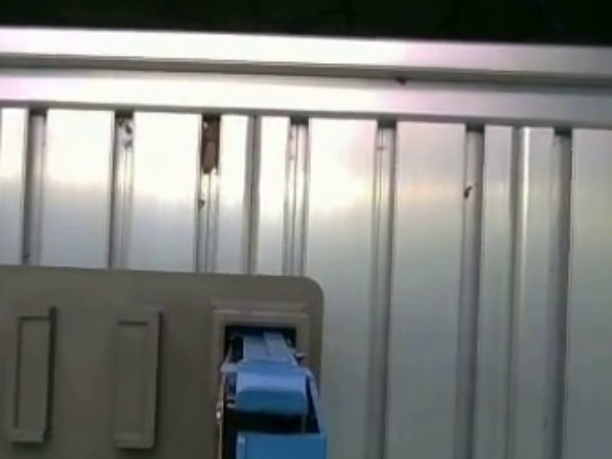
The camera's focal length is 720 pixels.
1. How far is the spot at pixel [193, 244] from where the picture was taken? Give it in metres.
0.32 metres
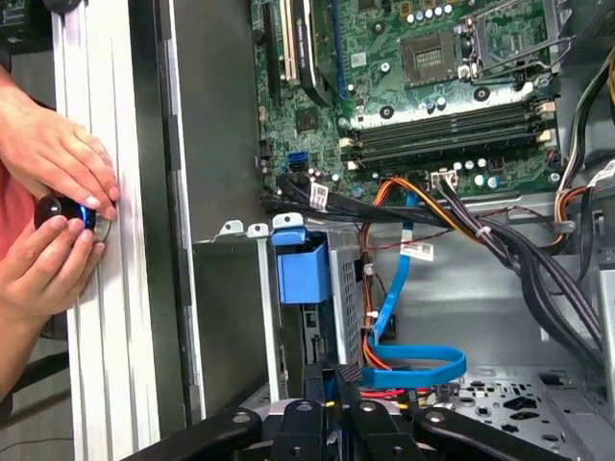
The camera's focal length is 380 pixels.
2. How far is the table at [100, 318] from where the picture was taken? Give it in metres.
0.46 metres
